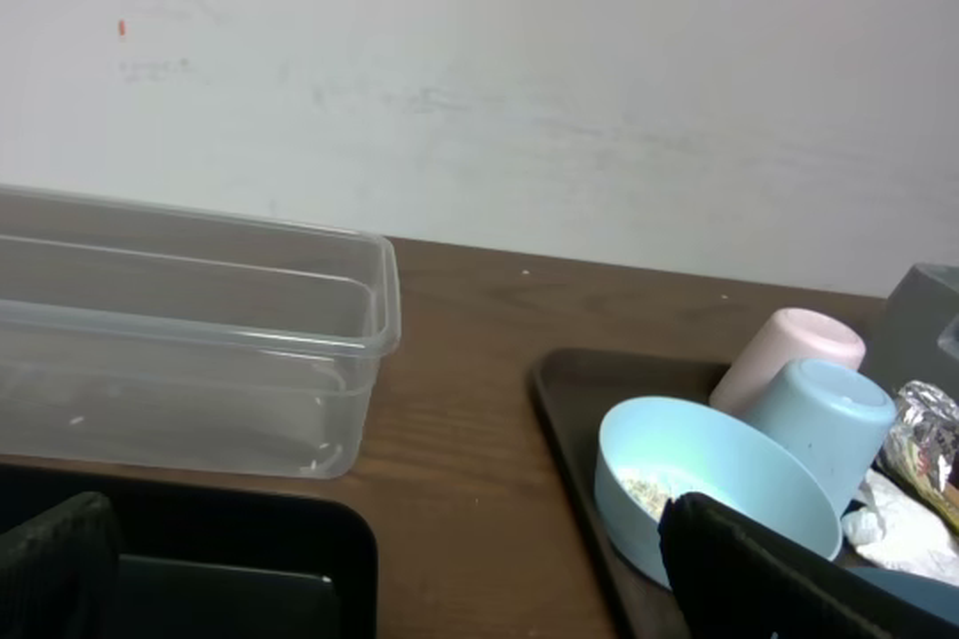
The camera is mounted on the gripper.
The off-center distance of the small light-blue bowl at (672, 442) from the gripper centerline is 17.0 cm to the right.
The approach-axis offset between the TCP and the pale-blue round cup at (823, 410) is 18.2 cm.
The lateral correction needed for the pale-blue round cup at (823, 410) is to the right.
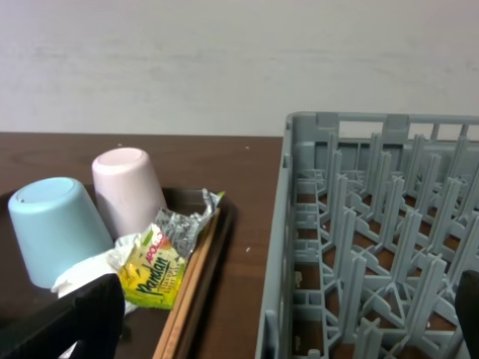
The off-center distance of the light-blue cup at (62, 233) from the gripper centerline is 19.6 cm to the left.
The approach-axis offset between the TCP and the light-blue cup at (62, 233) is 16.2 cm.
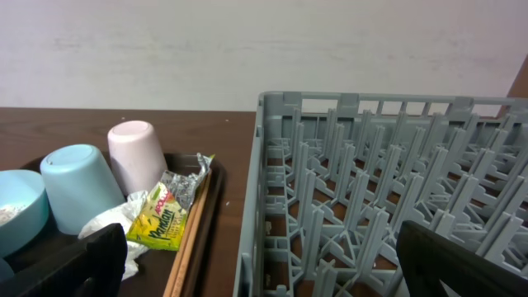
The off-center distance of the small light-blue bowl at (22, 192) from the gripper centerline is 30.4 cm to the left.
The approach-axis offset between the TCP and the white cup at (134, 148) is 22.6 cm.
